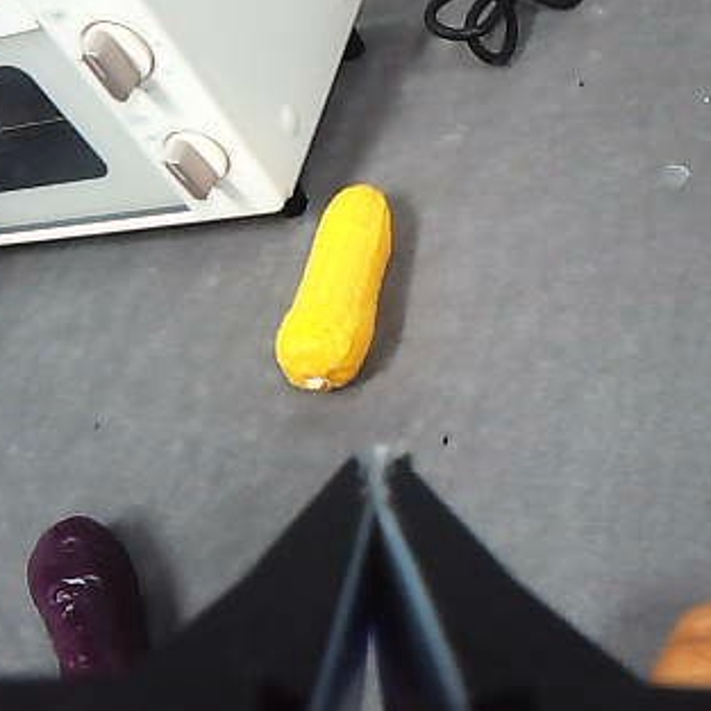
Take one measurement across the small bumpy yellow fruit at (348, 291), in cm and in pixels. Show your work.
Real size ≈ 4.1 cm
Endpoints: (304, 275), (377, 303)
Apparent size = sqrt((377 - 304)^2 + (303 - 275)^2) = 78 px
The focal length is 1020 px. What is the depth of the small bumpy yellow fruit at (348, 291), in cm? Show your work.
Depth = focal length * real size / apparent size = 1020 * 4.1 / 78 = 53.6 cm
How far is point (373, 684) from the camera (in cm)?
37.4
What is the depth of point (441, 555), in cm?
10.0
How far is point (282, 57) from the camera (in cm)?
58.5
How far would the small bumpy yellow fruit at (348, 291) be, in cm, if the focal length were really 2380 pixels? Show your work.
Depth = focal length * real size / apparent size = 2380 * 4.1 / 78 = 125.1 cm
